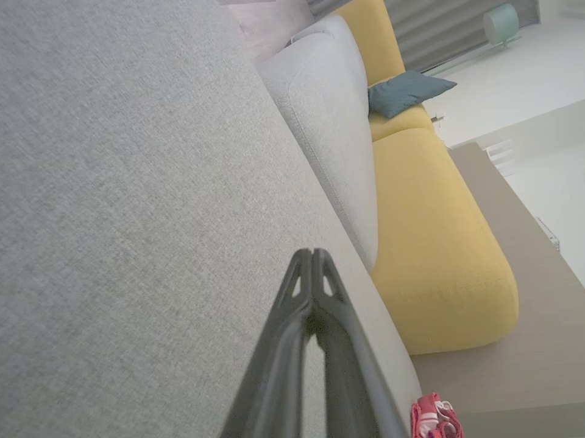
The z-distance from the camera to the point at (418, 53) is 3.249 m.
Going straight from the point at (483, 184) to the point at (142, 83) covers 1.624 m.
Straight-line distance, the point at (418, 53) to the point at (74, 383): 3.951 m.
